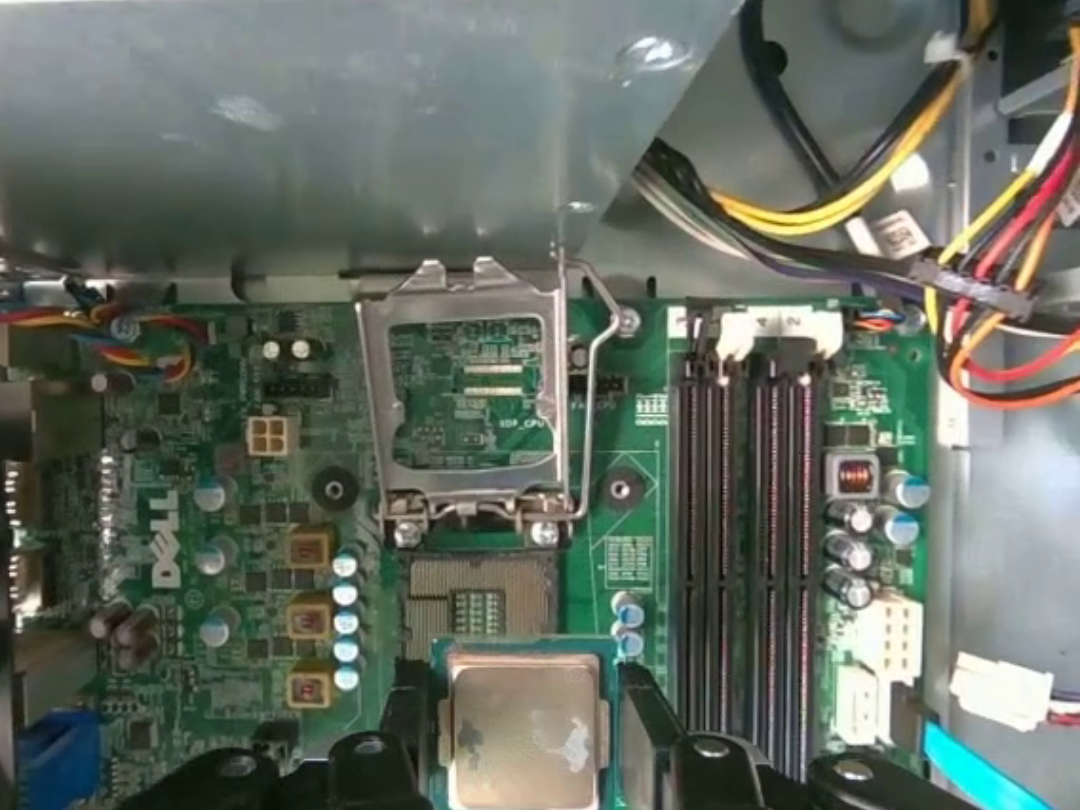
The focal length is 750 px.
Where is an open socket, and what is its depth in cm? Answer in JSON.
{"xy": [476, 599], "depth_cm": 19.4}
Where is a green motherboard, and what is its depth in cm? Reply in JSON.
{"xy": [206, 512], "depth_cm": 19.9}
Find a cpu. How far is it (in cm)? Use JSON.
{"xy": [523, 732], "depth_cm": 15.1}
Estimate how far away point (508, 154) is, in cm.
9.6
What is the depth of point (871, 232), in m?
0.201
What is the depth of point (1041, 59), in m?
0.175
